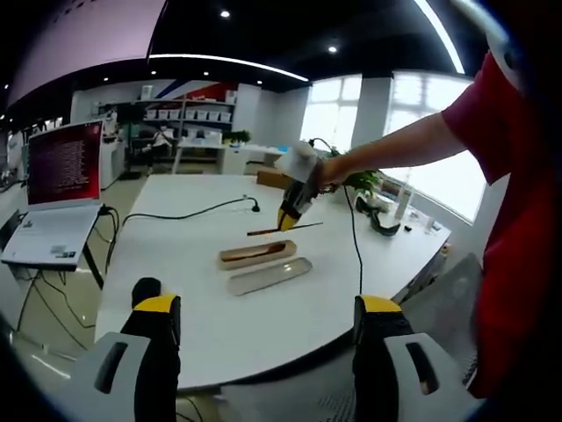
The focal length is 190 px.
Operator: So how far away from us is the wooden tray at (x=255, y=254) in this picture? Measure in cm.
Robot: About 50.3cm from the camera.
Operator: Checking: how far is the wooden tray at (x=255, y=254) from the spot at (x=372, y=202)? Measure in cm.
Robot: Best guess: 91.9cm.
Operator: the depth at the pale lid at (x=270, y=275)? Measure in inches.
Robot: 17.7in.
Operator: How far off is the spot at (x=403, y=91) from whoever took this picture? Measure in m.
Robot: I'd estimate 1.866m.
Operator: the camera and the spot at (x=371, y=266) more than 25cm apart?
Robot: yep
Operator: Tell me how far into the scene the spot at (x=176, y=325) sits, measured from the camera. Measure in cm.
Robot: Around 7.7cm.
